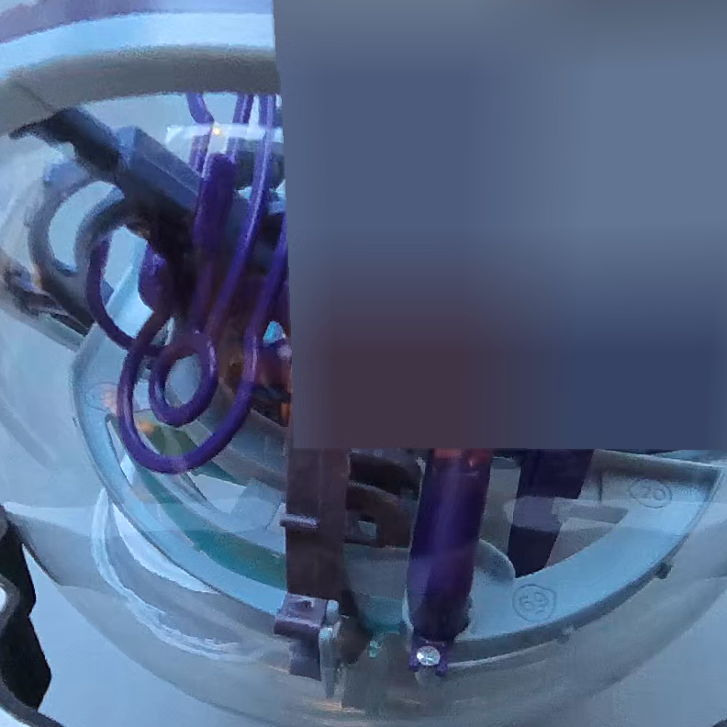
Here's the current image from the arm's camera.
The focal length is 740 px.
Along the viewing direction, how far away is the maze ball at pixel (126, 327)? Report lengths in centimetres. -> Estimated at 10.7 centimetres.
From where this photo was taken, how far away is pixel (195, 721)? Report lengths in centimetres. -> About 20.0 centimetres from the camera.
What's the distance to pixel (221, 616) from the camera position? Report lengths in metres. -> About 0.105 metres.
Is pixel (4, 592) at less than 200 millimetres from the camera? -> yes
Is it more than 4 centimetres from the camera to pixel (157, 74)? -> yes
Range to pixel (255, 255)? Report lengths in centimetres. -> Looks like 10.0 centimetres.
